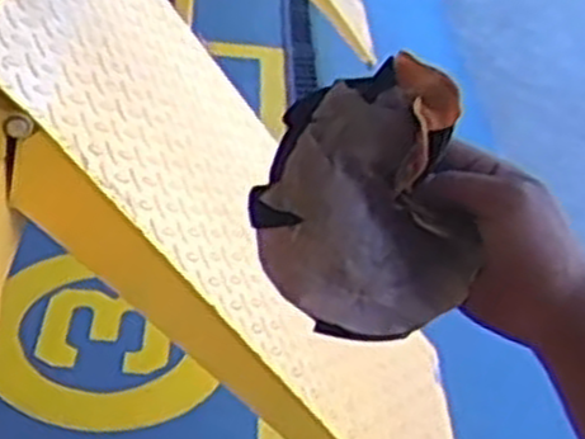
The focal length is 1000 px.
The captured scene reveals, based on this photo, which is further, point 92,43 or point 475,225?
point 92,43

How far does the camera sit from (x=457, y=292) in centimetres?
61.0

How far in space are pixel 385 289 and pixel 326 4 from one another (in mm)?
2107

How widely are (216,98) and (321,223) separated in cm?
77.9

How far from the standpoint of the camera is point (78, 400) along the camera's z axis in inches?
86.36

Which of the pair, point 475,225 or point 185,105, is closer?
point 475,225

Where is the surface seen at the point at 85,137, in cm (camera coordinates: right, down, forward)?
(-19.5, -7.7, 93.7)

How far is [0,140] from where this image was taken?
867 millimetres

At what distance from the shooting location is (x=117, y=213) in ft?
3.049

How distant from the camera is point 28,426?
6.762 feet

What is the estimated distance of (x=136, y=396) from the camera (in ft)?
7.204

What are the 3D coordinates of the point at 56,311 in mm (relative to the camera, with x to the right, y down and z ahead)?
(-561, 219, 2374)

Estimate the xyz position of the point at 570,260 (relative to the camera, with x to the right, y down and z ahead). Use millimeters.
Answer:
(154, 23, 567)

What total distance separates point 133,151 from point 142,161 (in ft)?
0.046

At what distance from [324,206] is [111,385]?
5.747 ft

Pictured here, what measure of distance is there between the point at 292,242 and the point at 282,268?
0.016 metres

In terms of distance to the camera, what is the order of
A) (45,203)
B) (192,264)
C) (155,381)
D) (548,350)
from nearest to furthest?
(548,350) → (45,203) → (192,264) → (155,381)

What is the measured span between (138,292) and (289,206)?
42.7cm

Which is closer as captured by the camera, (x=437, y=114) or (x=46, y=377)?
(x=437, y=114)

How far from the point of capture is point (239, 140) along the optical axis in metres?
1.329

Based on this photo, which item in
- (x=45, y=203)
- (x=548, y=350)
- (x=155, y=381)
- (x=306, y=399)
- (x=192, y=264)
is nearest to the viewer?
(x=548, y=350)

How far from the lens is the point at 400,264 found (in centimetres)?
59.7

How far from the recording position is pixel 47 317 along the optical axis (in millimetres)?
2359
